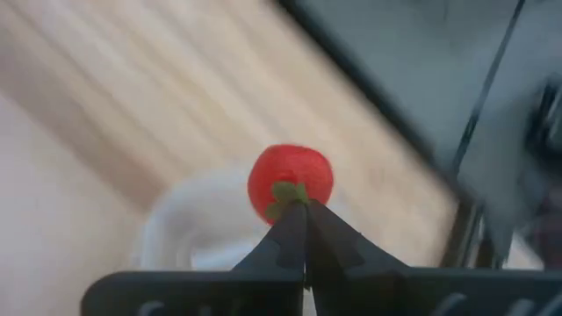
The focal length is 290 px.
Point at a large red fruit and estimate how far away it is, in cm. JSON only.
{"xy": [291, 163], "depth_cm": 11.9}
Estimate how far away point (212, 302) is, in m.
0.035
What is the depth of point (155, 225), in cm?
22.4
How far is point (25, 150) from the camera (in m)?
0.202
